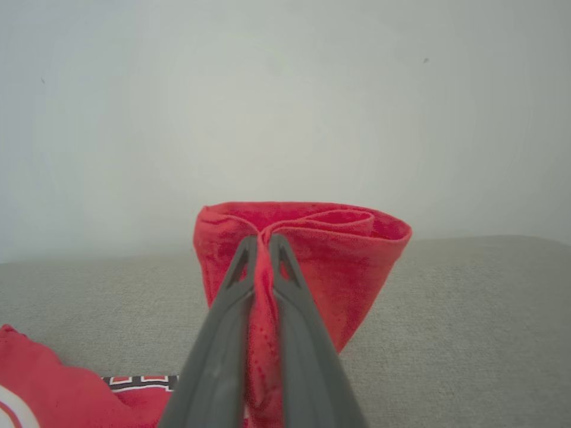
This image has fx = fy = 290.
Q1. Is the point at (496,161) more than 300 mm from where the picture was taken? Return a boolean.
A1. True

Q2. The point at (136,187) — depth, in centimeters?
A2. I'd say 49.0 cm.

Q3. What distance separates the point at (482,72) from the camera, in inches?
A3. It's roughly 15.1 in from the lens.

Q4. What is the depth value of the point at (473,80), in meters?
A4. That's 0.389 m.

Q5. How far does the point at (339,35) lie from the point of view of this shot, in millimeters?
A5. That's 369 mm.

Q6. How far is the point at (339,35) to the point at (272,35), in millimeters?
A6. That's roughly 86 mm.

